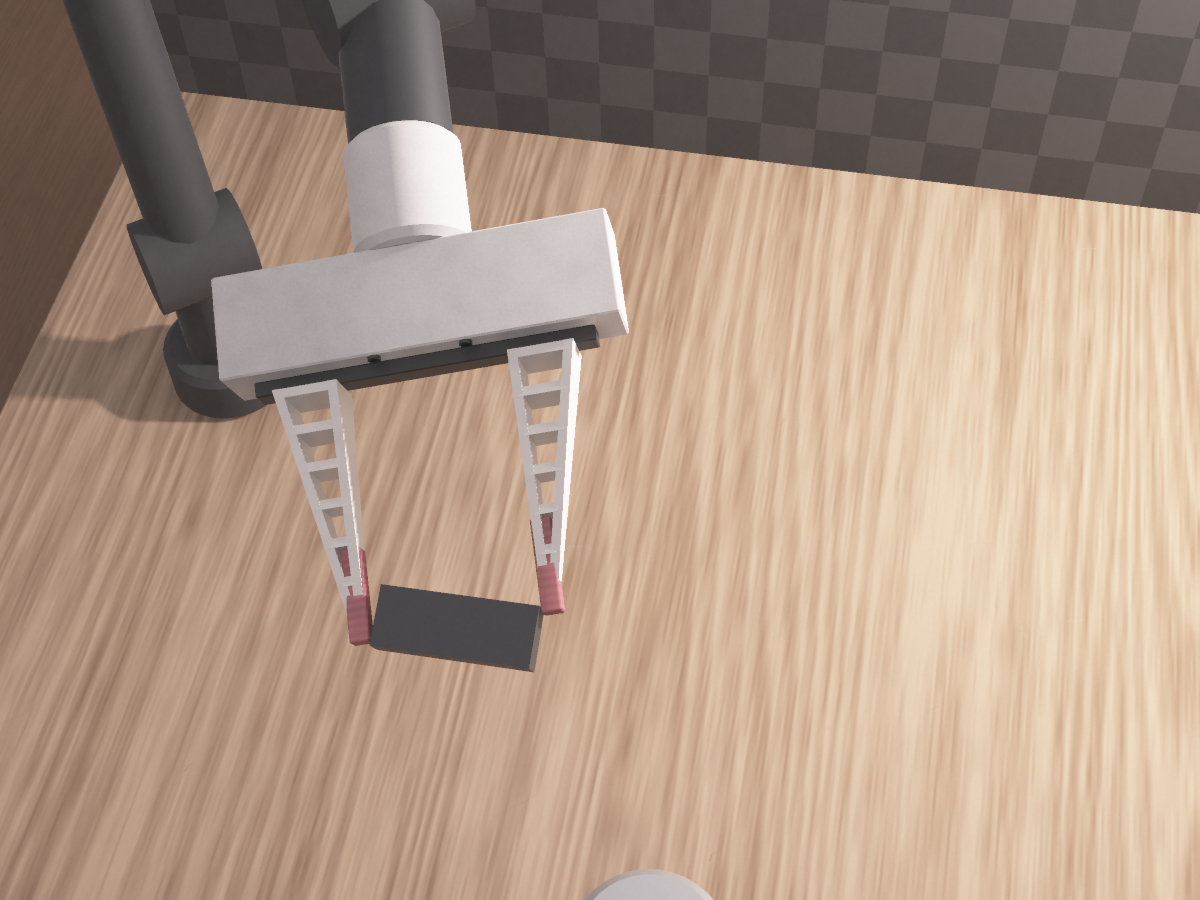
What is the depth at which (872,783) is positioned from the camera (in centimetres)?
87.9

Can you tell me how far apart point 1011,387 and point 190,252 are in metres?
0.466

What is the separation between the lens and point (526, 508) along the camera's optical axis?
0.980 meters

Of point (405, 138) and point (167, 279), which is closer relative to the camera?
point (405, 138)

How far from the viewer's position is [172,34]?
1141mm

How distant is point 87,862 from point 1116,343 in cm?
63.7

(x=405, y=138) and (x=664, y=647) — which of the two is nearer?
(x=405, y=138)

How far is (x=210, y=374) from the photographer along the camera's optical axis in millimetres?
995

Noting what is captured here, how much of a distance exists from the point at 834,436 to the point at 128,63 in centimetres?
42.9

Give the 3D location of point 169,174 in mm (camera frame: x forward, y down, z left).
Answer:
(900, -140, 219)

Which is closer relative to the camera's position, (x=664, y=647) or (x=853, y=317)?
(x=664, y=647)

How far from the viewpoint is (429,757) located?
0.893 metres

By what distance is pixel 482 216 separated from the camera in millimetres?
1110

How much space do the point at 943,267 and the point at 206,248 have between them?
441 millimetres

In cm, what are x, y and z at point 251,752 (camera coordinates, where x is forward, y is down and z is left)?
(89.6, 15.3, 17.6)

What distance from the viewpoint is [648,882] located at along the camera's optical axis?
0.724m

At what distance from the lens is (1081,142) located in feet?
3.510
